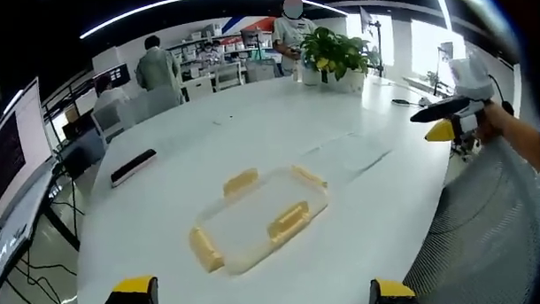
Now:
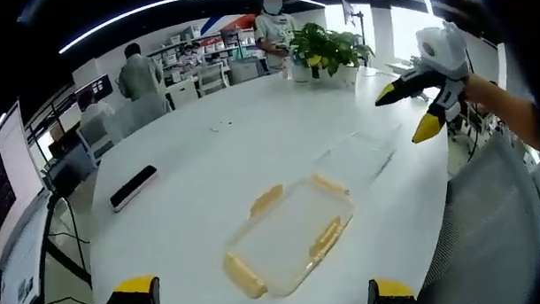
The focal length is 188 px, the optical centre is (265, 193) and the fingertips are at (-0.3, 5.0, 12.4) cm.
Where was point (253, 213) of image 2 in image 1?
[226, 192]
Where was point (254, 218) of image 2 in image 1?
[227, 198]
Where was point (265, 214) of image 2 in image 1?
[239, 196]
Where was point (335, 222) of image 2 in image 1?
[299, 205]
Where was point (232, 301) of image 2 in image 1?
[190, 273]
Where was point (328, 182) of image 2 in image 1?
[306, 172]
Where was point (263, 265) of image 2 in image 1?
[224, 242]
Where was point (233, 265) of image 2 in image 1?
[196, 237]
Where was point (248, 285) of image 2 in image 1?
[205, 257]
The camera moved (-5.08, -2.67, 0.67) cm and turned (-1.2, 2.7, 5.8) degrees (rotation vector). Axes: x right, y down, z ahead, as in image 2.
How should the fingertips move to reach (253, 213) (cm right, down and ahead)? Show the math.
In image 1: (226, 192)
Lens distortion: small
Corrected for the turn = (226, 192) rotated by (1.2, -2.7, -5.8) degrees = (217, 192)
Parallax in x = 217 - 253 = -36 px
Pixels from centre = 217 - 265 = -48 px
Depth = (focal length · move right - pixels from centre · move ahead) / parallax = (188 · (-5.08) - (-48) · 0.67) / (-36) = (-955.04 - (-32.16)) / (-36) = -922.88 / (-36) = 25.6 cm
Right of the camera = (x - centre x) · depth / focal length = (253 - 265) · 25.6 / 188 = -1.6 cm
Down from the camera = (y - centre y) · depth / focal length = (213 - 193) · 25.6 / 188 = 2.7 cm
From the fingertips = (right, down, depth) - fingertips = (-1.6, 2.7, 25.6) - (-0.3, 5.0, 12.4) = (-1.3, -2.3, 13.2) cm
Between the fingers? no
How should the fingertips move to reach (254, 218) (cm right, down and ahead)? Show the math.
In image 1: (227, 198)
Lens distortion: small
Corrected for the turn = (227, 198) rotated by (1.2, -2.7, -5.8) degrees = (218, 198)
Parallax in x = 218 - 254 = -36 px
Pixels from centre = 218 - 265 = -47 px
Depth = (focal length · move right - pixels from centre · move ahead) / parallax = (188 · (-5.08) - (-47) · 0.67) / (-36) = (-955.04 - (-31.49)) / (-36) = -923.55 / (-36) = 25.7 cm
Right of the camera = (x - centre x) · depth / focal length = (254 - 265) · 25.7 / 188 = -1.5 cm
Down from the camera = (y - centre y) · depth / focal length = (218 - 193) · 25.7 / 188 = 3.4 cm
From the fingertips = (right, down, depth) - fingertips = (-1.5, 3.4, 25.7) - (-0.3, 5.0, 12.4) = (-1.2, -1.6, 13.3) cm
Between the fingers? no
